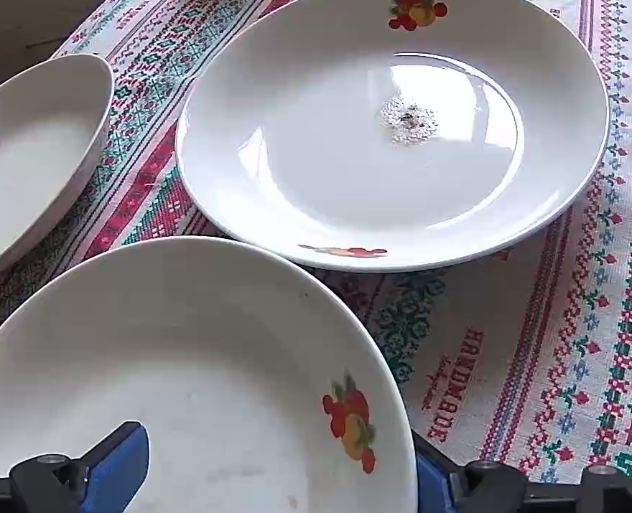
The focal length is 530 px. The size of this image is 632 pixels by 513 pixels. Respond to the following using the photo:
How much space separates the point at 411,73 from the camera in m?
0.26

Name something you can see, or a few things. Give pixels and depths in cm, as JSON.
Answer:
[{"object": "table", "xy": [538, 364], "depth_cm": 16.6}]

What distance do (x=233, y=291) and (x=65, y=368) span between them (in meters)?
0.07

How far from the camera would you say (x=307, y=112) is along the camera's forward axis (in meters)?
0.26

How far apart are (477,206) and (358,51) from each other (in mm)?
117

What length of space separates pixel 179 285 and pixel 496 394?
0.360 ft

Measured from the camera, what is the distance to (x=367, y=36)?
26.7 centimetres

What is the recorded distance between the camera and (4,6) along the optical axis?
4.631 feet

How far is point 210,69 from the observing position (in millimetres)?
248

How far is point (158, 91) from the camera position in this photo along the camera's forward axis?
0.31 m

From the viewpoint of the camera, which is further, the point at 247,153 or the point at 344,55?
the point at 344,55

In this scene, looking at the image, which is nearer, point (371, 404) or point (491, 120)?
point (371, 404)

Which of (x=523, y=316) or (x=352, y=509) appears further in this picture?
(x=523, y=316)

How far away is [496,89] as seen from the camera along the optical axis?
23.3 centimetres

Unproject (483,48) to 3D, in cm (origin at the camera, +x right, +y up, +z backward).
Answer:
(8.3, 10.3, -24.0)

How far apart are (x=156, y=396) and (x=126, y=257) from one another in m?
0.05

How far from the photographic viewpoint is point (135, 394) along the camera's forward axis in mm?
173

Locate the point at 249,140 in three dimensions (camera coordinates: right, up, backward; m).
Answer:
(-0.030, 0.054, -0.244)
